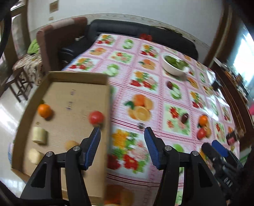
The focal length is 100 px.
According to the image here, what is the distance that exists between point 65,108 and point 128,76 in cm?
23.1

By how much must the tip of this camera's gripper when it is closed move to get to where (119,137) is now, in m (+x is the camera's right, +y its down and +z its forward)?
(-0.005, 0.037, 0.070)

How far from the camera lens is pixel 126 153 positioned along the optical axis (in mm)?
181

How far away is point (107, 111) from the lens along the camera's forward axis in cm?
19.2

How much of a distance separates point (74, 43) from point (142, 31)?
0.997 meters

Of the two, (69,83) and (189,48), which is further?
(189,48)

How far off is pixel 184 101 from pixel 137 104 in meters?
0.180

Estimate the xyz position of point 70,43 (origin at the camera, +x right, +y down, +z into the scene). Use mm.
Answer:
(-747, -880, 1071)

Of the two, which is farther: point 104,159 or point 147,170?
point 147,170

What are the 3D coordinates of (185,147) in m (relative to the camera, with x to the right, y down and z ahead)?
(0.166, 0.114, 0.196)

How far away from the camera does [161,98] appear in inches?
11.44

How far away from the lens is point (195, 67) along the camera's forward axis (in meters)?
0.459

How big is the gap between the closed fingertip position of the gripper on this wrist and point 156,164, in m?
0.072

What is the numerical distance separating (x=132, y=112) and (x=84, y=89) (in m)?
0.149

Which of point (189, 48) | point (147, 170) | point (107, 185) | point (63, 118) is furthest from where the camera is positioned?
point (189, 48)

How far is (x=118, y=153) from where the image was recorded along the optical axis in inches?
7.01

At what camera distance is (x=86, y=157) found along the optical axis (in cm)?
6.7

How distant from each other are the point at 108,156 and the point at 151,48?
0.530 metres

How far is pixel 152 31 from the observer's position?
1090 millimetres

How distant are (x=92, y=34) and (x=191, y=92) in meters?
1.553

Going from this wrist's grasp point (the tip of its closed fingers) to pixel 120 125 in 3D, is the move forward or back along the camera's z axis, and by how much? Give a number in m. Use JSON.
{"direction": "forward", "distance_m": 0.089}

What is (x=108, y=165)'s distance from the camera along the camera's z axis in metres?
0.159

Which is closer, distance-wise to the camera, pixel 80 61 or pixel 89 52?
pixel 80 61

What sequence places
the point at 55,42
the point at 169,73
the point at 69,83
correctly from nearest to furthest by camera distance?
the point at 69,83
the point at 169,73
the point at 55,42

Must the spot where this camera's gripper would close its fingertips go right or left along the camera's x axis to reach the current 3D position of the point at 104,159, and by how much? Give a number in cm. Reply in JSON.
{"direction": "left", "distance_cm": 2.7}

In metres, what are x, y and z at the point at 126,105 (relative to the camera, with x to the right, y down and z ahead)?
(0.011, 0.003, 0.257)

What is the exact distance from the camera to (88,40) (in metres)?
1.242
